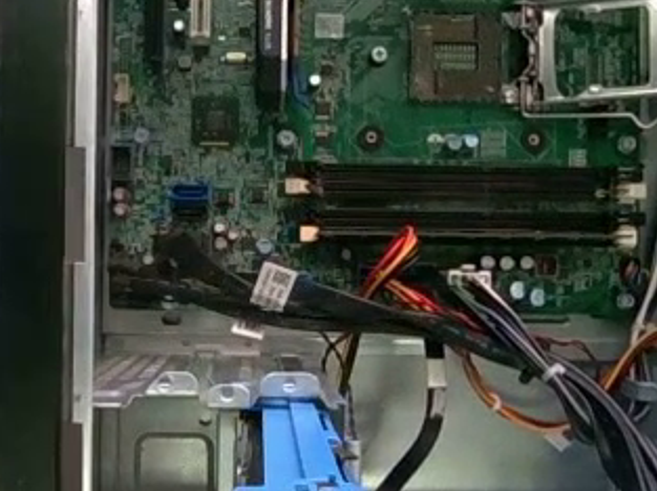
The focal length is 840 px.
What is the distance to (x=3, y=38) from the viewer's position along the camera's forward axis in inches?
8.56

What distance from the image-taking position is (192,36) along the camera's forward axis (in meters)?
0.367

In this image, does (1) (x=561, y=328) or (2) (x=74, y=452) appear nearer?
(2) (x=74, y=452)

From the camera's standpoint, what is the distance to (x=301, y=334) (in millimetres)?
369

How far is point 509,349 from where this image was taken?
0.333 m

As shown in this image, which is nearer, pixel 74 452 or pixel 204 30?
pixel 74 452

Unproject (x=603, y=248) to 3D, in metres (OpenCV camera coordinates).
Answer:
(0.125, 0.002, 0.396)

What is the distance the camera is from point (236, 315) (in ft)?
1.045

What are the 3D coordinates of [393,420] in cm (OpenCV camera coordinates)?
(3.0, 8.3, 40.0)

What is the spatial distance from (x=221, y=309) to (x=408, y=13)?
0.549 feet

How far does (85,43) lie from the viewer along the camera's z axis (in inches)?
8.90

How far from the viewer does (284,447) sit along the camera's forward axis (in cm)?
19.1

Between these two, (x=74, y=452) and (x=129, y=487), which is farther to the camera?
(x=129, y=487)

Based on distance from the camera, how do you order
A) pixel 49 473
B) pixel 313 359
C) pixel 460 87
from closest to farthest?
pixel 49 473
pixel 313 359
pixel 460 87

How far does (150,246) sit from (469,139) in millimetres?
152

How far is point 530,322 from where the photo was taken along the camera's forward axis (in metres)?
0.397

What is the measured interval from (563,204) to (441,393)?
0.109 metres

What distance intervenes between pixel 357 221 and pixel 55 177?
176 millimetres

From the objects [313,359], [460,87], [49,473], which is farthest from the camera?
[460,87]

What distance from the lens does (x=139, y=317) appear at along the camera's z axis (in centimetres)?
38.1

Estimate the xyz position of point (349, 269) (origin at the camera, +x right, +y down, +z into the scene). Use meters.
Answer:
(0.009, 0.011, 0.380)

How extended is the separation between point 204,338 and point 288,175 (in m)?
0.086
